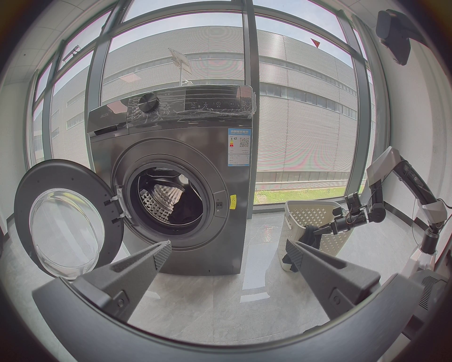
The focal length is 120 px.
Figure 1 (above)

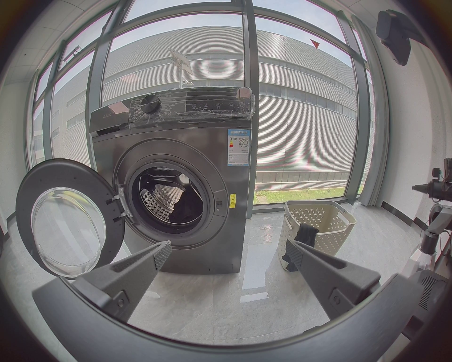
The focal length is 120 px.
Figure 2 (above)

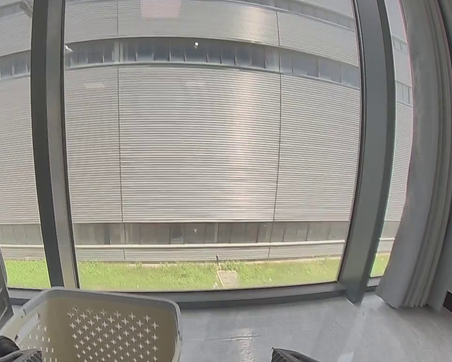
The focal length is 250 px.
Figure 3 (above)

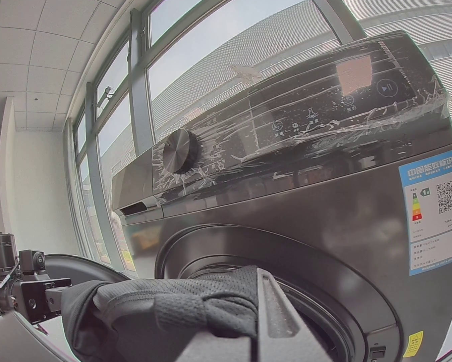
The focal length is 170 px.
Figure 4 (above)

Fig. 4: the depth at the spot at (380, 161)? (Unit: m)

0.111 metres.

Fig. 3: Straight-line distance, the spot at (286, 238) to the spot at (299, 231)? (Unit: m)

0.074 metres.

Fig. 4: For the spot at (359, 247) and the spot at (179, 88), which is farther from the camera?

The spot at (179, 88).

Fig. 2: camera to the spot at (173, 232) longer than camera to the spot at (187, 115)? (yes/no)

Yes.

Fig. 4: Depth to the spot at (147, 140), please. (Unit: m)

1.355 metres.

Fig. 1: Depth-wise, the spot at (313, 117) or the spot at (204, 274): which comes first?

The spot at (204, 274).

